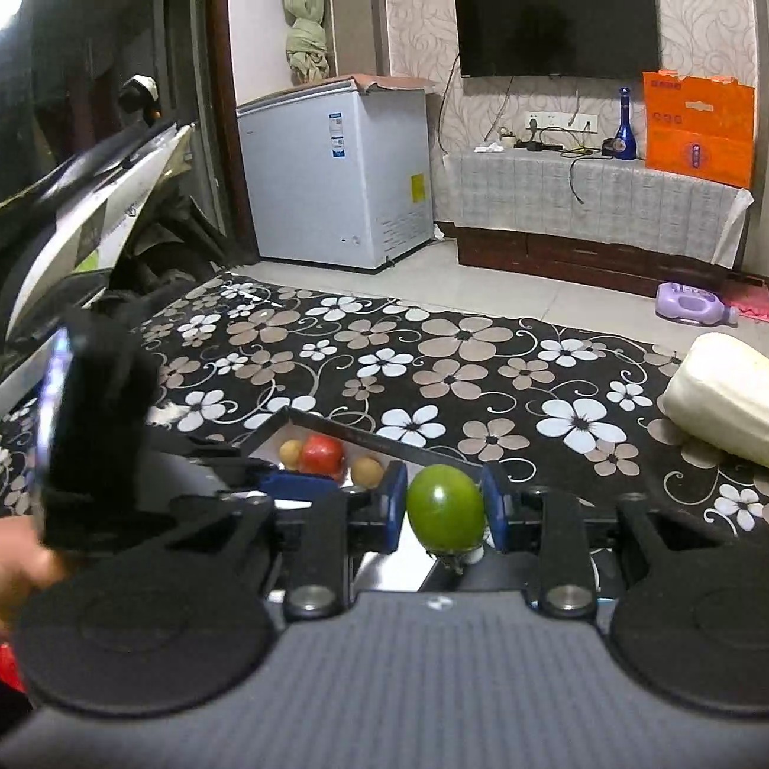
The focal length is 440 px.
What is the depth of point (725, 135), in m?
1.107
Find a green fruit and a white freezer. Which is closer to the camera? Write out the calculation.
Green fruit: pixel (446, 515), depth ≈ 12.1 cm
White freezer: pixel (340, 178), depth ≈ 171.9 cm
Compare the depths: 12.1 < 171.9
Closer: green fruit
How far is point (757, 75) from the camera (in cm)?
116.7
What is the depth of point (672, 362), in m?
0.421
